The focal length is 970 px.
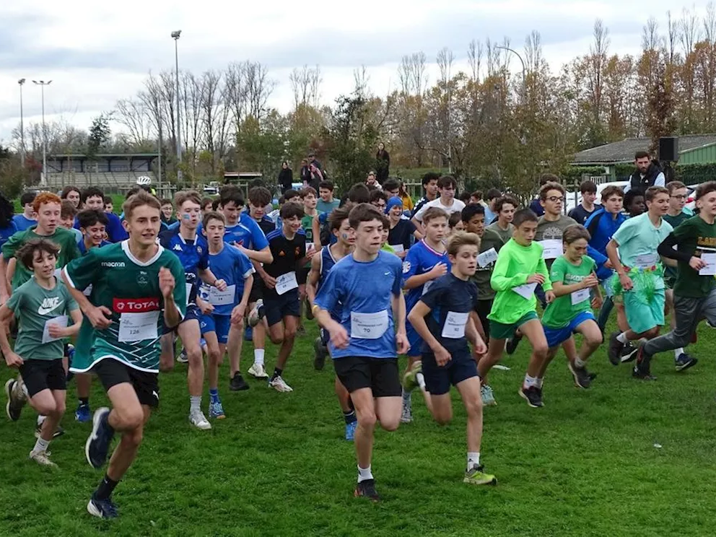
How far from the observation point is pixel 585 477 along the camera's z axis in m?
6.67

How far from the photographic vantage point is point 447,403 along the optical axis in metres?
6.73

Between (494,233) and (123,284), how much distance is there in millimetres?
5098

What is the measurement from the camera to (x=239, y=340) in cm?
948

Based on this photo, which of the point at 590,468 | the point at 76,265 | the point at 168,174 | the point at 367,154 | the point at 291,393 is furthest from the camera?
the point at 168,174

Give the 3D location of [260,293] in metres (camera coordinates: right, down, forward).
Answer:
(-1.01, 0.26, 10.00)

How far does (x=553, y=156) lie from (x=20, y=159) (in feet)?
171

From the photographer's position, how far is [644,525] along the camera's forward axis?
18.8 ft

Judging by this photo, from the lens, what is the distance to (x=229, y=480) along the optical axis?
6.75 metres

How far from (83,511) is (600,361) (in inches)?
267

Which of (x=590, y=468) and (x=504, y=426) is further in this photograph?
(x=504, y=426)

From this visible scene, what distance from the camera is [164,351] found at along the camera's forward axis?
30.4 ft

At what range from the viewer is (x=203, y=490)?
6.53 meters

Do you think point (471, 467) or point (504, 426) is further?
point (504, 426)

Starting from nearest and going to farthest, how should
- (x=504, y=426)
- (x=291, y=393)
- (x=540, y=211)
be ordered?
1. (x=504, y=426)
2. (x=291, y=393)
3. (x=540, y=211)

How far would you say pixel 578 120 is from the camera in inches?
2591

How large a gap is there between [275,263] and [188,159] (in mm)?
50170

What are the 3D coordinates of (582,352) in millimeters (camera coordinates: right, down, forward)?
(2175, 816, 9437)

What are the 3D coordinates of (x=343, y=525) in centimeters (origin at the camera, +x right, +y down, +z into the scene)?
(-8, 153, 573)

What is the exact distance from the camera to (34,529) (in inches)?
228

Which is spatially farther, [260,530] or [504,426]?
[504,426]

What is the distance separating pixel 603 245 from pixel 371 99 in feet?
139

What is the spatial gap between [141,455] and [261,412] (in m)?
1.61
